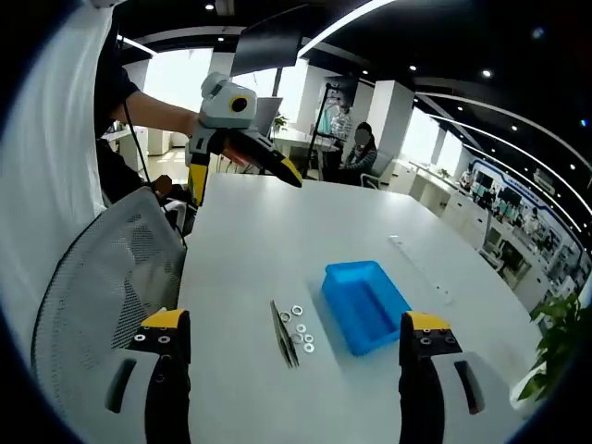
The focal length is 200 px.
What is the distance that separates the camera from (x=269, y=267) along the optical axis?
0.376m

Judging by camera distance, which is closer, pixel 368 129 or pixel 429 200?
pixel 368 129

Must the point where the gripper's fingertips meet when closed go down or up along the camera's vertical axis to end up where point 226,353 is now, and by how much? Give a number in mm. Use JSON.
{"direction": "down", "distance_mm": 112}

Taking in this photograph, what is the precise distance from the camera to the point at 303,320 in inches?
11.40

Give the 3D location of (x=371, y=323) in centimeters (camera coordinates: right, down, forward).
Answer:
(13.2, 17.3, 30.0)

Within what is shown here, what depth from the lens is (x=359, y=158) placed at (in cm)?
219.2

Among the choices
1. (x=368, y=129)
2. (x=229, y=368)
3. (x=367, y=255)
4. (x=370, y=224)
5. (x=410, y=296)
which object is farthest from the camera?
(x=368, y=129)

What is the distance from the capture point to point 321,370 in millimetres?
218

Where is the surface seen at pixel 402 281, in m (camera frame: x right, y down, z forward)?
(0.257, 0.135, 0.414)

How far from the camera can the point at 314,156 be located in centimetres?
246.0

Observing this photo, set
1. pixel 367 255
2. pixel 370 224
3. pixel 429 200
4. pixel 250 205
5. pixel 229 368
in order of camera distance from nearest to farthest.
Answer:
pixel 229 368 < pixel 367 255 < pixel 250 205 < pixel 370 224 < pixel 429 200

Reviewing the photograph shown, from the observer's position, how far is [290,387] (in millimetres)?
191

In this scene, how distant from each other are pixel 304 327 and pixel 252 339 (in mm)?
84

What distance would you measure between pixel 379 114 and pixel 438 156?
2.842m

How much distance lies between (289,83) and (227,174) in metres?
3.814

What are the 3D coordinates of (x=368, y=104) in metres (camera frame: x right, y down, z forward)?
(1.710, -2.927, 3.800)

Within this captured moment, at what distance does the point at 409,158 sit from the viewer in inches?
171.54

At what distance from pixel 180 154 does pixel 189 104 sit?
1137 mm

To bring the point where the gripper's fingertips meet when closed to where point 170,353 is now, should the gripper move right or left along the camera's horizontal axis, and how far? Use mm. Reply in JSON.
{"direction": "left", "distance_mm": 58}

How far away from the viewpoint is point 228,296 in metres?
0.296

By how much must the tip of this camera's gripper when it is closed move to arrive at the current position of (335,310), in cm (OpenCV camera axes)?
(6.1, 8.1, 18.1)

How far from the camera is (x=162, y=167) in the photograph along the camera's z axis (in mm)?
2581

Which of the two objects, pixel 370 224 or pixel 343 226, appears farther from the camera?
pixel 370 224

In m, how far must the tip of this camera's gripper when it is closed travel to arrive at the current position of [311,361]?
0.167

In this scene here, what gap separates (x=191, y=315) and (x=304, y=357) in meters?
0.179

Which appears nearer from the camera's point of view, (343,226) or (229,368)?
(229,368)

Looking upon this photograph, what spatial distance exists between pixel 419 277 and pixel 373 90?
4915 millimetres
